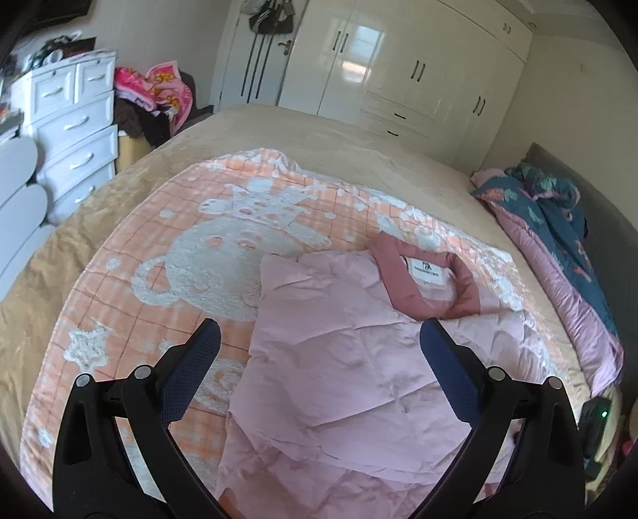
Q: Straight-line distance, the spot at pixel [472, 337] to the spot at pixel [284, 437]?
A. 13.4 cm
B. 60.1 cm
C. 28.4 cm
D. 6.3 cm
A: C
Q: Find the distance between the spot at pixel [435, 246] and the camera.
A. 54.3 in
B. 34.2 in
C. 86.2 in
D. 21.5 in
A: D
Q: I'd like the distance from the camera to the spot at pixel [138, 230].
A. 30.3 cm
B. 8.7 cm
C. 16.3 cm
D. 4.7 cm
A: A
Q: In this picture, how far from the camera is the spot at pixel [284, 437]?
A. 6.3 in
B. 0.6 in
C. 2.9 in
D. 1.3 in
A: A
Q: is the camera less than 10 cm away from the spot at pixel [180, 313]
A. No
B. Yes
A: A
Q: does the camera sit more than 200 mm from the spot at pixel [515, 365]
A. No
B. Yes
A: B
